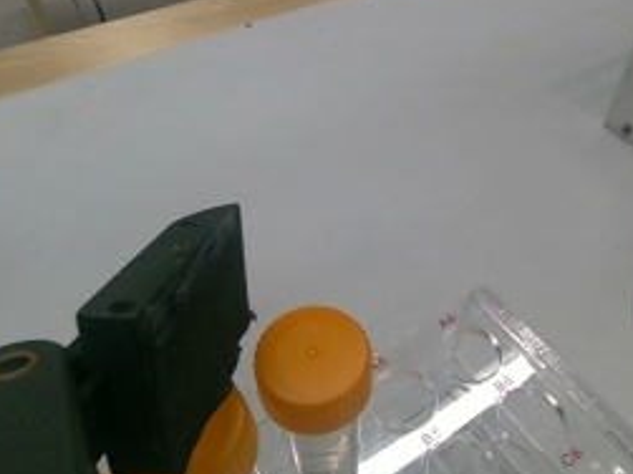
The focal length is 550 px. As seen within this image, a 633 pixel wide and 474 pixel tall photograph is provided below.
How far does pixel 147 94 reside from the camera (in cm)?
36.4

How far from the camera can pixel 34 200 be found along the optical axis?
30.5cm

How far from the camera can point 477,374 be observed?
0.480ft

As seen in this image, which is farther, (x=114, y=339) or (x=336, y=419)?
(x=336, y=419)

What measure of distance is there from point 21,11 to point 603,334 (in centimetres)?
216.7

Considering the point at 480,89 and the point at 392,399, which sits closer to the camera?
the point at 392,399

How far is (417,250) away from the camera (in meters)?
0.266

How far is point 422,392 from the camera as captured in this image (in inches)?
5.70

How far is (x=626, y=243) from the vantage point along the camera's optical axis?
260mm

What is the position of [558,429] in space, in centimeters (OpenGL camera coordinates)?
(6.2, -5.0, -13.4)

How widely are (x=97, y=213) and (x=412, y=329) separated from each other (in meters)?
0.172

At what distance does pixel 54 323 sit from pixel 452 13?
352 mm

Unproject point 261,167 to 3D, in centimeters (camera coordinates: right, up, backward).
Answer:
(-3.0, 3.9, -31.3)

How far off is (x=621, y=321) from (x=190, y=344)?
22.1cm

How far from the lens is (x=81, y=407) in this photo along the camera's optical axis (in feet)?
0.220

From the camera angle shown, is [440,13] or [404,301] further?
[440,13]

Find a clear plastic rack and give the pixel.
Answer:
(561, 432)

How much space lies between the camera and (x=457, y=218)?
279 mm
